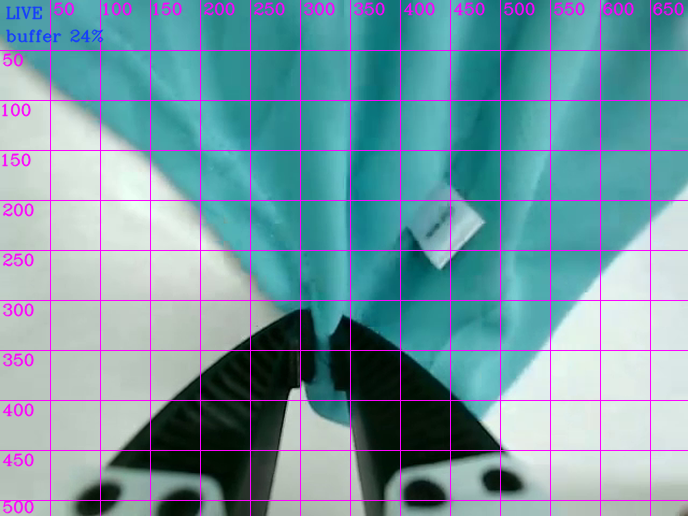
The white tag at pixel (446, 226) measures 17 mm across.
